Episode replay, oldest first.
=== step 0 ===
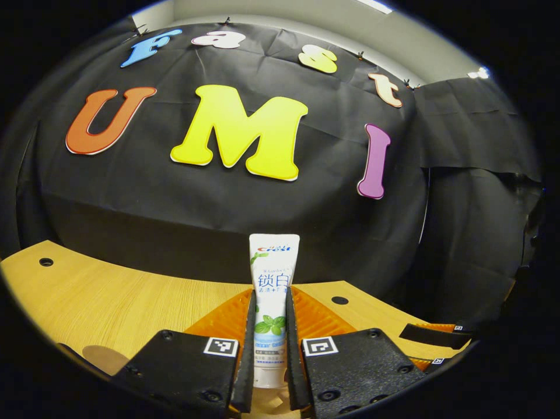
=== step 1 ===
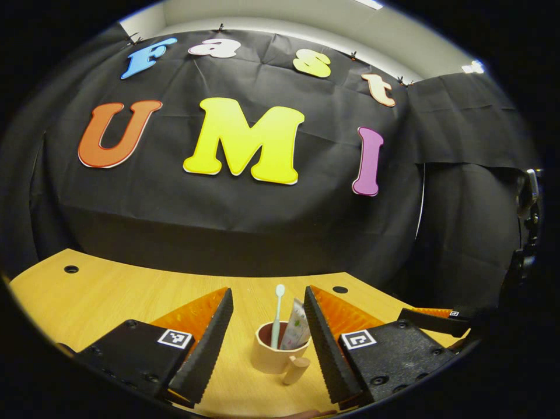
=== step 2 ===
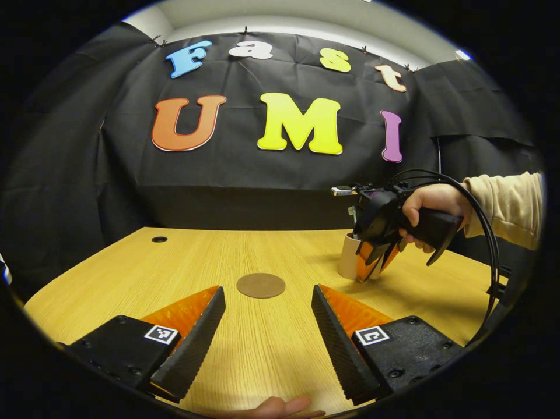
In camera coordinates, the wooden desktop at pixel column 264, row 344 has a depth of 16 cm.
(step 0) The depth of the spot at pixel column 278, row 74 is 45 cm.
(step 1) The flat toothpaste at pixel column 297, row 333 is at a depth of 17 cm.
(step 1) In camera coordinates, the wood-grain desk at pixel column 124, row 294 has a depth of 26 cm.
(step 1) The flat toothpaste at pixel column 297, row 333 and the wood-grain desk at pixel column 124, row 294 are 37 cm apart.
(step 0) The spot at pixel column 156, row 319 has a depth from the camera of 22 cm.
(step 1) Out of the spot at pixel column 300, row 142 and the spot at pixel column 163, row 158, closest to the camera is the spot at pixel column 163, row 158.
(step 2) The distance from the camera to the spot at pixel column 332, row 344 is 8 cm.
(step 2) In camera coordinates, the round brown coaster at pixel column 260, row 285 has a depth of 30 cm.
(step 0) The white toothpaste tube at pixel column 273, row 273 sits 14 cm from the camera.
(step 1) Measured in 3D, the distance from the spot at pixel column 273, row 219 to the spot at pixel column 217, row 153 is 26 cm.
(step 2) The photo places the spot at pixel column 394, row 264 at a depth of 38 cm.
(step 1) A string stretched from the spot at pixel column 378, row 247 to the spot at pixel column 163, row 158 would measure 83 cm.
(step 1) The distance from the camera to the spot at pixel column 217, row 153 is 47 cm.
